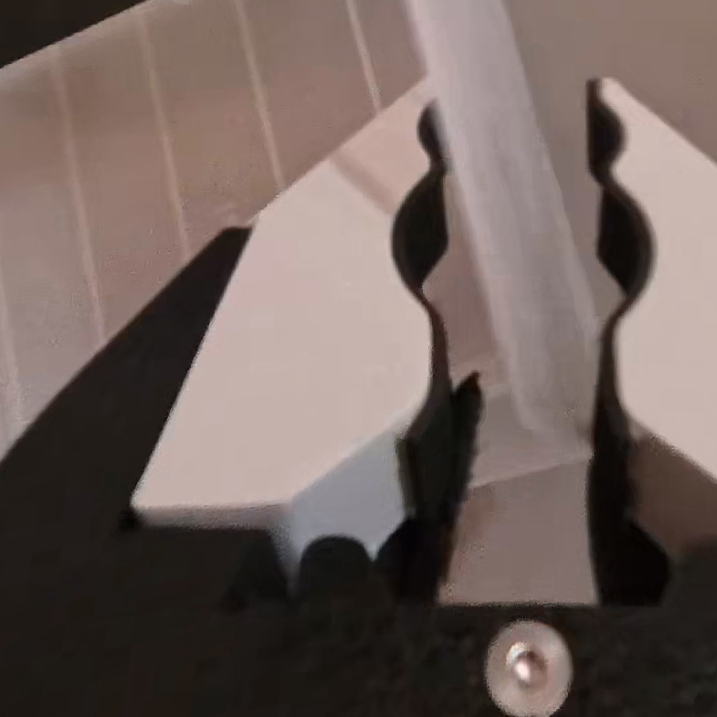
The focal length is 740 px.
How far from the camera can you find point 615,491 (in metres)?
0.08

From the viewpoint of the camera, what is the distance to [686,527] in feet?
0.23

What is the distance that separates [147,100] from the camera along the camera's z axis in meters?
0.23

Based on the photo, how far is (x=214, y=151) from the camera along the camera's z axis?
0.22 meters

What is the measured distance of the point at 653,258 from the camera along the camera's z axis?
8.4 cm

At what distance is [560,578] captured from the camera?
0.613 feet

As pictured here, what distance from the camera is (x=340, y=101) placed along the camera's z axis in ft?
0.66

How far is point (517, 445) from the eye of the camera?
0.19 meters
